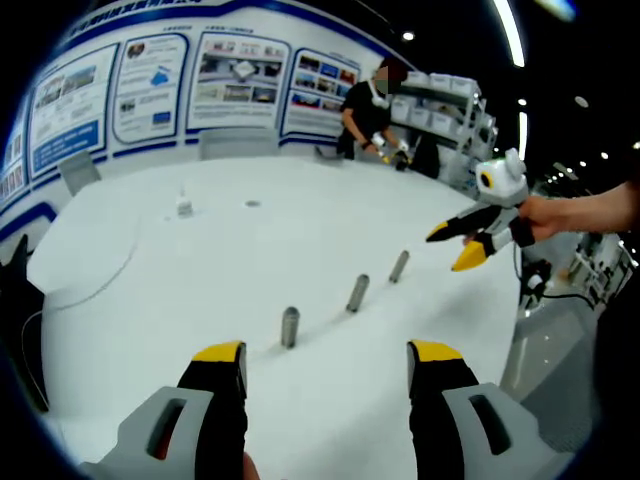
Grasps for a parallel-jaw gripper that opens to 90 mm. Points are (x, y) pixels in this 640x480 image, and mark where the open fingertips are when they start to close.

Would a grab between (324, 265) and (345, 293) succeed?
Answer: No

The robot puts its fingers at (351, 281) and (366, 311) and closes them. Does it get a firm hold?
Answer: Yes

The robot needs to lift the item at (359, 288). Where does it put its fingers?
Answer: [[344, 289], [371, 300]]

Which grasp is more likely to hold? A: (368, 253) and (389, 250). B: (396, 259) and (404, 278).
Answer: B

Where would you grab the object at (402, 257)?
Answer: [[386, 262], [412, 274]]

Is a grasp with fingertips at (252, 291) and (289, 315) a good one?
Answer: No

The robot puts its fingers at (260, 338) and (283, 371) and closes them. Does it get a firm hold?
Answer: No

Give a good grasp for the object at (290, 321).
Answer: [[271, 327], [307, 332]]

